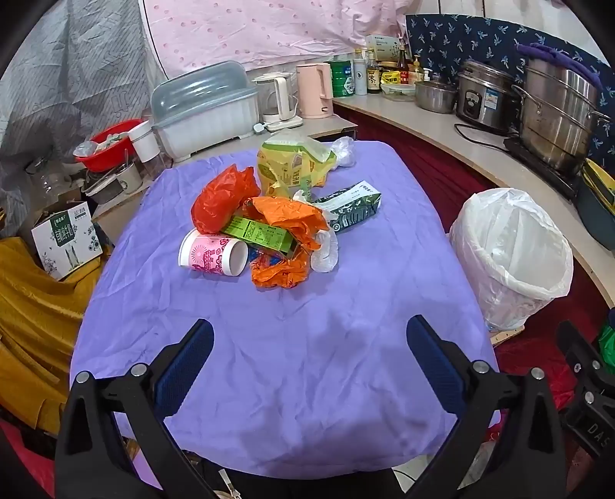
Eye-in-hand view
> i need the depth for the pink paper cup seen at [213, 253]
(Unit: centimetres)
In this image, the depth of the pink paper cup seen at [213, 253] is roughly 29.9 centimetres.
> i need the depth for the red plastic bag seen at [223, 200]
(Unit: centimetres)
In this image, the depth of the red plastic bag seen at [223, 200] is roughly 28.2 centimetres.
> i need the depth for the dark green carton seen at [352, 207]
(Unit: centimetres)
In this image, the depth of the dark green carton seen at [352, 207] is roughly 35.2 centimetres.
